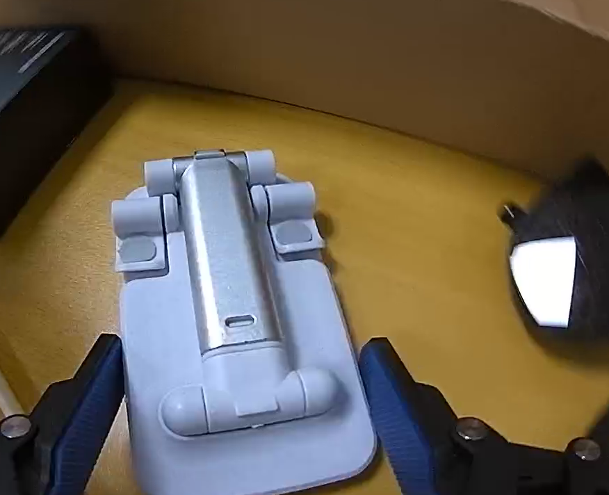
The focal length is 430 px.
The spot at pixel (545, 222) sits 126 mm from the camera.
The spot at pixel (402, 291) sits 139 mm from the camera.
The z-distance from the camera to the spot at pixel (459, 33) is 114 mm.
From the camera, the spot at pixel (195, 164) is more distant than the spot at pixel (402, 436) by 43 mm.
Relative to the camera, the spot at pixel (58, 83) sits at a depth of 157 mm.
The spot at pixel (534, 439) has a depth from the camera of 113 mm.
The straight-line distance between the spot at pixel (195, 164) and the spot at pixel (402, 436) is 97 mm.
